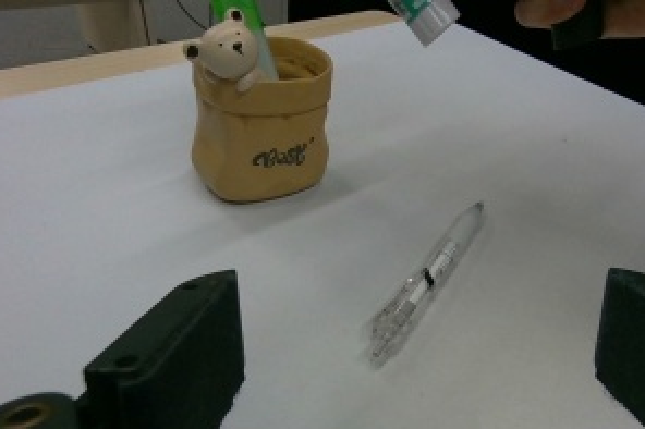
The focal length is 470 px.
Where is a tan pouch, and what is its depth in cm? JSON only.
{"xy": [260, 149], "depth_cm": 26.5}
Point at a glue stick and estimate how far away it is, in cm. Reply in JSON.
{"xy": [430, 25], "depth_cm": 24.6}
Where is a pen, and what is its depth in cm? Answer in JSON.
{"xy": [391, 321], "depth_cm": 23.5}
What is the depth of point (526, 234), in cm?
31.0
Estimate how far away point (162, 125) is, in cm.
34.1
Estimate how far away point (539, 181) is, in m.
0.36
